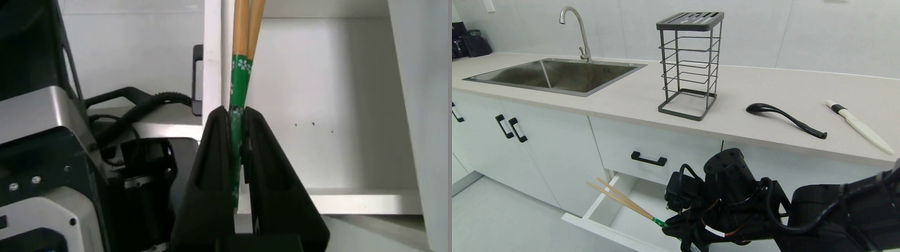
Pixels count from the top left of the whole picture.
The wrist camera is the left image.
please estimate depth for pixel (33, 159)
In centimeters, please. approximately 27.2 centimeters
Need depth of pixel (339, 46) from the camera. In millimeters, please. approximately 411 millimeters
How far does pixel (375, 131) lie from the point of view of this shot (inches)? approximately 15.0 inches
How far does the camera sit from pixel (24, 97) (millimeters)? approximately 267 millimeters
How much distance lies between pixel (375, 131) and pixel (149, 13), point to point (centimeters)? approximately 81.1 centimeters
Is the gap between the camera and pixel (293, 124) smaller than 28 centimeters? no
